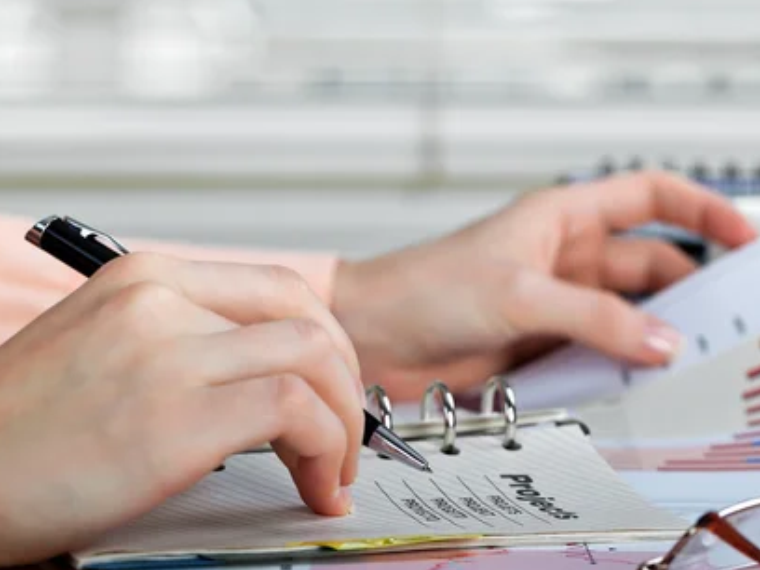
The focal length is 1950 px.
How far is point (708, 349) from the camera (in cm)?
80.7
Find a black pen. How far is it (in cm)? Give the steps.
Position in the image: (107, 250)
Edges: (40, 220), (431, 470)
Size in the image = sqrt((431 - 40)^2 + (470 - 220)^2) = 464 px
Physical size: about 14.9 cm
Distance from the camera = focal length * physical size / size in the image = 1950 * 14.9 / 464 = 62.6 cm
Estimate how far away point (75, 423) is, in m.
0.549
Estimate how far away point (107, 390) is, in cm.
55.2
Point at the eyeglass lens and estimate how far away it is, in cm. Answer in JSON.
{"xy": [753, 528], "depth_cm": 52.1}
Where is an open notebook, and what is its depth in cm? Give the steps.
Position in the image: (403, 503)
Edges: (79, 554), (671, 515)
Size in the image = sqrt((671 - 79)^2 + (554 - 515)^2) = 593 px
Physical size: about 17.8 cm
Distance from the camera = focal length * physical size / size in the image = 1950 * 17.8 / 593 = 58.5 cm
